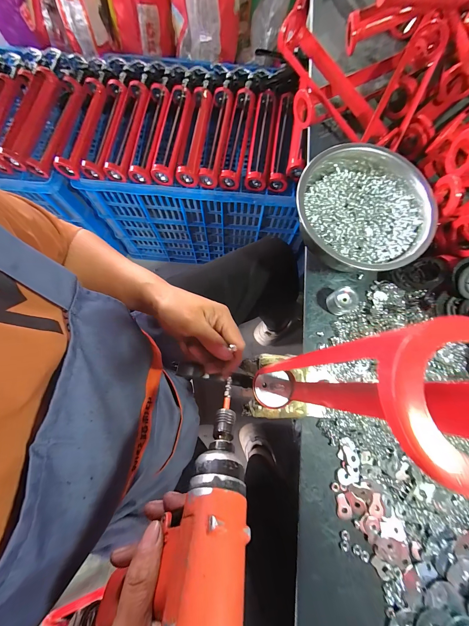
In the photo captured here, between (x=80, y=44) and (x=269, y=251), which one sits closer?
(x=269, y=251)

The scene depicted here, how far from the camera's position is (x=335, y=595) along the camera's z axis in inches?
11.26

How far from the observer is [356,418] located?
0.320m

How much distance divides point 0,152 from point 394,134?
80.3 centimetres

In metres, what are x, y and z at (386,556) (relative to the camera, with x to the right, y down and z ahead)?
(0.189, 0.303, 0.291)

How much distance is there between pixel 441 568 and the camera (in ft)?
0.950

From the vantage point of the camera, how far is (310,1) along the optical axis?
61.0cm

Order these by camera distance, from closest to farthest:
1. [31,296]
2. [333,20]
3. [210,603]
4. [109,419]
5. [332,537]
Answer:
1. [210,603]
2. [31,296]
3. [109,419]
4. [332,537]
5. [333,20]

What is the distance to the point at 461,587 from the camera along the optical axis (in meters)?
0.290

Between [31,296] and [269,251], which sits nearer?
[31,296]

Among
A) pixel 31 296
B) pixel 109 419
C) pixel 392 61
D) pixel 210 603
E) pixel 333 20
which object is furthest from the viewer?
pixel 333 20

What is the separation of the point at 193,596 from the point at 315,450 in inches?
9.78

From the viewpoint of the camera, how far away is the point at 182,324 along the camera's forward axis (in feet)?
0.849

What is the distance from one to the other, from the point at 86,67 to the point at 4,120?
0.250 meters

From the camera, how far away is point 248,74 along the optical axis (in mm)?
638

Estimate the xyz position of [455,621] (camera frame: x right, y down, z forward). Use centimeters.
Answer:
(25.9, 36.2, 27.1)

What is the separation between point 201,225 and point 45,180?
0.400 meters

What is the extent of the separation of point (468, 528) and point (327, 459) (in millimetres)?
179

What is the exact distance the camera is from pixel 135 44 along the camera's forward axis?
29.29 inches

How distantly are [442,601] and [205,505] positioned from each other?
1.230 feet

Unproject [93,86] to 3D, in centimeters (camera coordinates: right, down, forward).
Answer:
(-35.4, -56.8, 62.2)

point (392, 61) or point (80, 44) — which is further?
point (80, 44)

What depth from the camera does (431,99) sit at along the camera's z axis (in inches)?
16.55
